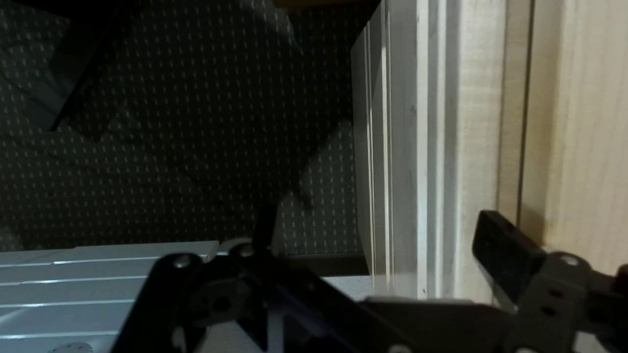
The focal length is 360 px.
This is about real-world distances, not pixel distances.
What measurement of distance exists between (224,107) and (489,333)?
83.7 centimetres

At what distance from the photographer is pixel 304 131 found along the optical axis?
863 mm

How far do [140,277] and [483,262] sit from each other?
61.0 centimetres

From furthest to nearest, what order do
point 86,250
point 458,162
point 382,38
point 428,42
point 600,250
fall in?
point 86,250 → point 382,38 → point 428,42 → point 458,162 → point 600,250

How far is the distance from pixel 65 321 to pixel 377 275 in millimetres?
442

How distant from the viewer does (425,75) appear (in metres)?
0.213

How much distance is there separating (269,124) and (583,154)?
30.49 inches

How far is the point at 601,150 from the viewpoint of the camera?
0.123 meters

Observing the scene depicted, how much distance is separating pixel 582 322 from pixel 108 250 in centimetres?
81.4

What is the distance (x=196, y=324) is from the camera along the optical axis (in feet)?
0.347

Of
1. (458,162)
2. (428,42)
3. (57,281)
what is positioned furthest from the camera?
(57,281)

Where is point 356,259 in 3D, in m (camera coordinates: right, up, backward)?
(0.107, -0.205, -0.909)

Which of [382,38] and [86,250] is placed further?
[86,250]

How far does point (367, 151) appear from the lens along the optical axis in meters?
0.536

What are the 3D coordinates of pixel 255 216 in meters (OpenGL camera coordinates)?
(-0.149, -0.099, -0.918)

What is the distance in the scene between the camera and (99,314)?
52.0cm

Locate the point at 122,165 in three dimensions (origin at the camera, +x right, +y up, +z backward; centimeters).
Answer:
(-48.1, 3.2, -90.5)

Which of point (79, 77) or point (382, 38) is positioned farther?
point (79, 77)

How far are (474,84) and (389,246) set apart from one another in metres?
0.255

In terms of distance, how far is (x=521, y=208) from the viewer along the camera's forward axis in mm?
150

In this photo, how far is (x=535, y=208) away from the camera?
14.0cm

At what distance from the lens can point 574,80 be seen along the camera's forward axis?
0.387ft

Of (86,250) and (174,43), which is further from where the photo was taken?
(174,43)
